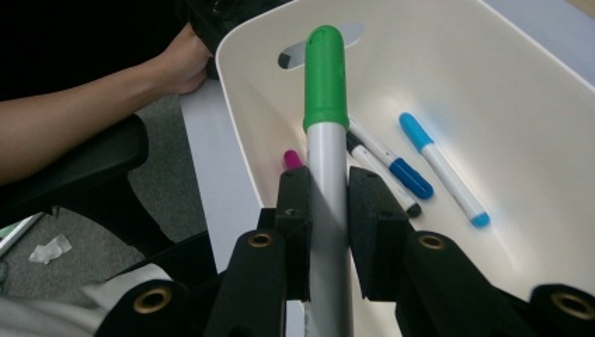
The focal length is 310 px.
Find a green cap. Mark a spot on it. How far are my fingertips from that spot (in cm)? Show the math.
Where the fingertips would meet: at (321, 186), depth ≈ 11.2 cm
Green cap: at (324, 48), depth ≈ 13.8 cm
Forward = object depth - fingertip depth = 13.8 - 11.2 = 2.6 cm
Right of the fingertips ≈ 0.4 cm
Down from the fingertips ≈ -6.1 cm
Straight-line distance = sqrt(forward^2 + right^2 + down^2) = sqrt(2.6^2 + 0.4^2 + (-6.1)^2) = 6.6 cm
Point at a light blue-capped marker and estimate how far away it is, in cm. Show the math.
Location: (465, 200)
Edge pixels: (402, 114), (485, 225)
Apparent size = sqrt((485 - 402)^2 + (225 - 114)^2) = 139 px
Real size ≈ 13.3 cm
Depth = focal length * real size / apparent size = 310 * 13.3 / 139 = 29.7 cm
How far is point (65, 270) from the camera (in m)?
1.097
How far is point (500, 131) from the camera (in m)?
0.235
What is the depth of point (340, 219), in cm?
9.6
